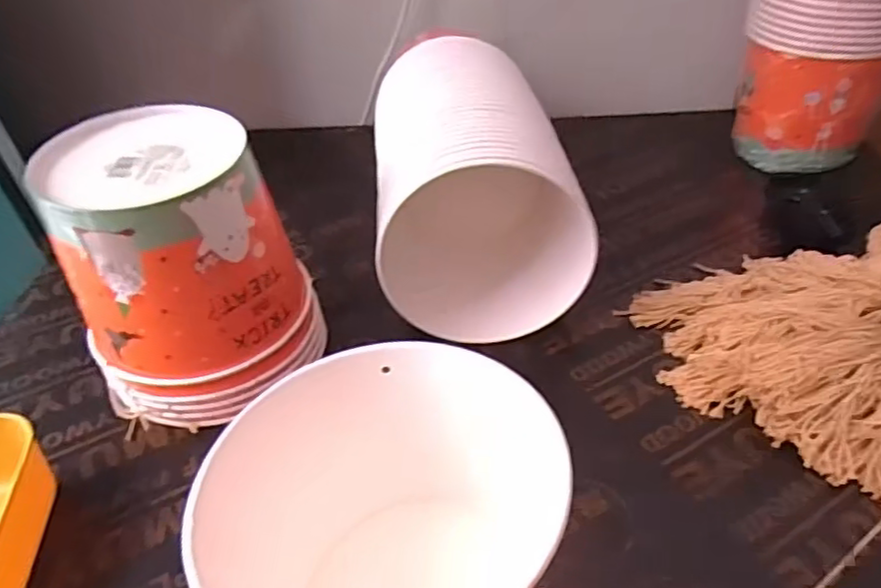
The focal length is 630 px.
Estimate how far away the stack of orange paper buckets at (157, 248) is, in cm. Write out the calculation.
Opposite edges: (104, 114), (229, 420)
Physical span ≈ 24.1 cm
Apparent span = sqrt((229 - 104)^2 + (420 - 114)^2) = 331 px
Depth = focal length * physical span / apparent span = 630 * 24.1 / 331 = 45.9 cm
